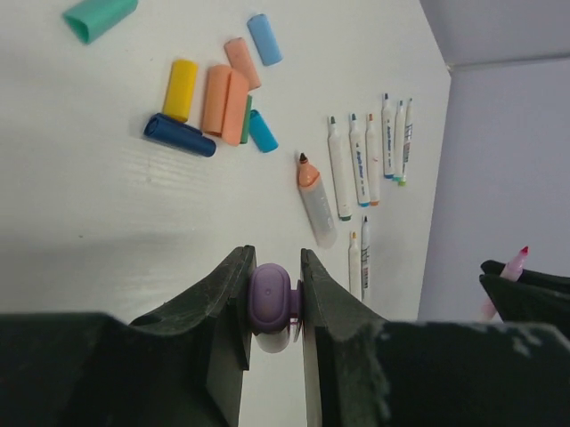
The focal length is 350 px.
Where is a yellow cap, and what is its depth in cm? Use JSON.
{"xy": [181, 89], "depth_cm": 17.7}
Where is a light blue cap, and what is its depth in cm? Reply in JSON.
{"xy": [264, 39], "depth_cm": 22.7}
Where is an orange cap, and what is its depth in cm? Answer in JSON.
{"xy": [224, 102], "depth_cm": 19.5}
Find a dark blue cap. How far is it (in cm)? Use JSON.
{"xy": [178, 135], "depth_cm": 17.7}
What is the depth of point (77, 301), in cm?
15.6
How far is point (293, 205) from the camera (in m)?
0.29
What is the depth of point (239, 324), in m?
0.10
